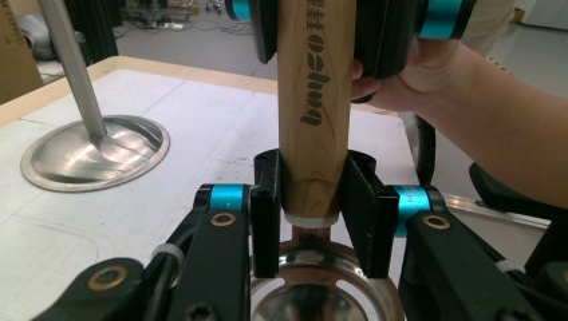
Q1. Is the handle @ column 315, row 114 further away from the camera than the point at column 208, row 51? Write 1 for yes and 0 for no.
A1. 0

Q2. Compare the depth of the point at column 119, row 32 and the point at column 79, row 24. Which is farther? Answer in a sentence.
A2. The point at column 119, row 32 is farther.

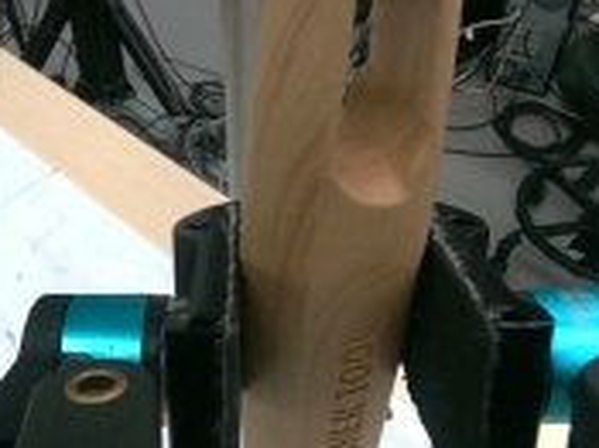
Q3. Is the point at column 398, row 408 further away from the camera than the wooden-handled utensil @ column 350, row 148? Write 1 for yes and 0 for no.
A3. 1

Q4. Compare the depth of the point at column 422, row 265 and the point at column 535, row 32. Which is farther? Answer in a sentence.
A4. The point at column 535, row 32 is farther.

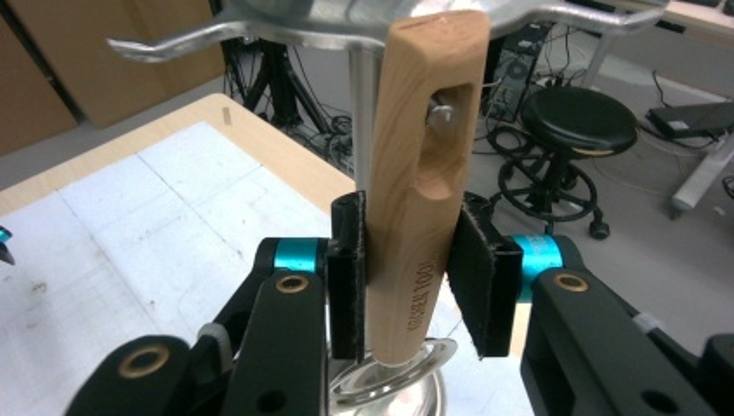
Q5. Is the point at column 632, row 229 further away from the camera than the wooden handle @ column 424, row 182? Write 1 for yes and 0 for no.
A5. 1

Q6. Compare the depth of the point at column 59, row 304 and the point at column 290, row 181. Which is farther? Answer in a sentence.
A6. The point at column 290, row 181 is farther.

